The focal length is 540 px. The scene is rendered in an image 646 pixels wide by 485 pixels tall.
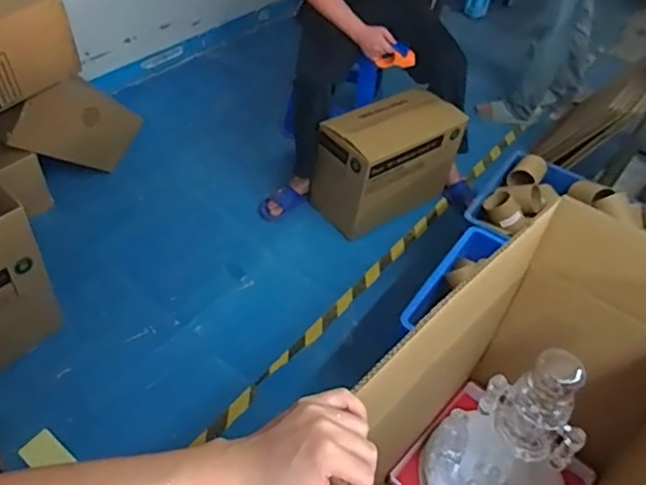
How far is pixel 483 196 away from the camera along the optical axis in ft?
5.263

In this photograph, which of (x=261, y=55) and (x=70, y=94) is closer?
(x=70, y=94)

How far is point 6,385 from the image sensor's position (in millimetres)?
1419

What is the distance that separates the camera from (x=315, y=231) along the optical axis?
1.898m

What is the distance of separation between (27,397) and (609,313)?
136.4cm

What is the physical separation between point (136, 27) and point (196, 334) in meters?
1.501

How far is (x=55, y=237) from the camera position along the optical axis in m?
1.747

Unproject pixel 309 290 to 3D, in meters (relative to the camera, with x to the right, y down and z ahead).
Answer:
(-0.046, 0.147, 1.716)

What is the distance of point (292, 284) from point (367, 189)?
384mm

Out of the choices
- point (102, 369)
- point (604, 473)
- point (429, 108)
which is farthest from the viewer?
point (429, 108)

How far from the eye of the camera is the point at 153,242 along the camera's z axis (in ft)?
5.930

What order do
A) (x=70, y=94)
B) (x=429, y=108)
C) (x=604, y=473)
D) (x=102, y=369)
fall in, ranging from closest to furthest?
(x=604, y=473) < (x=102, y=369) < (x=70, y=94) < (x=429, y=108)

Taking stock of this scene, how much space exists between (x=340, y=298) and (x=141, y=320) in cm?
60.9

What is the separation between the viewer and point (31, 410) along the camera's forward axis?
1387mm

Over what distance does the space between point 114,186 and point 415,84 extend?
1.170 m

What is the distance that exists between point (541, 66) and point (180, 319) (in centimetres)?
186.1

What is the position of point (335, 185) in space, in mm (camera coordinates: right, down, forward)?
(39, -194, 1825)

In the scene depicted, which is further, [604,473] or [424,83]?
[424,83]

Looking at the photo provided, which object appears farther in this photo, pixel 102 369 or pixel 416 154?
pixel 416 154

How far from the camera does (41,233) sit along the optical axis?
175.6 centimetres

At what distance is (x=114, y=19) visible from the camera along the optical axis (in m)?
2.202

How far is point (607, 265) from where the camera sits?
72.4 cm

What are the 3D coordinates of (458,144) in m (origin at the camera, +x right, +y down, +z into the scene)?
(0.460, -0.339, 1.899)
